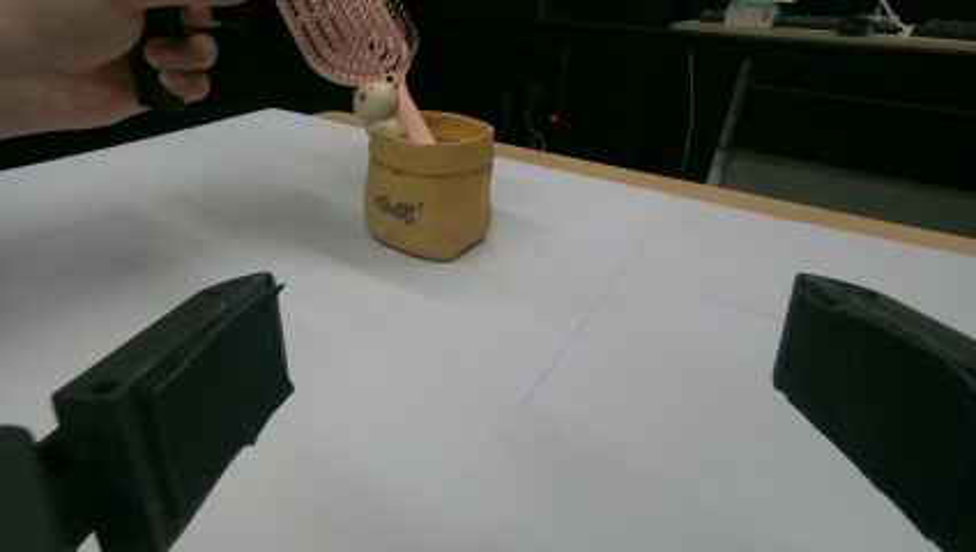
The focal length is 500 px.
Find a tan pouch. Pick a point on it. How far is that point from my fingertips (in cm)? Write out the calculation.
Where the fingertips would meet: at (526, 304), depth ≈ 11.2 cm
Tan pouch: at (429, 180), depth ≈ 29.0 cm
Ahead = object depth - fingertip depth = 29.0 - 11.2 = 17.8 cm
Right of the fingertips ≈ -4.2 cm
Down from the fingertips ≈ -6.2 cm
Total distance = sqrt(ahead^2 + right^2 + down^2) = sqrt(17.8^2 + (-4.2)^2 + (-6.2)^2) = 19.3 cm
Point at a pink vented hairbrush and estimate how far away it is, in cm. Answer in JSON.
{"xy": [353, 35], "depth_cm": 31.0}
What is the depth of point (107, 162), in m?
0.459
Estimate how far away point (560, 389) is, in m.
0.223
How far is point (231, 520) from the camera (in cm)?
16.7
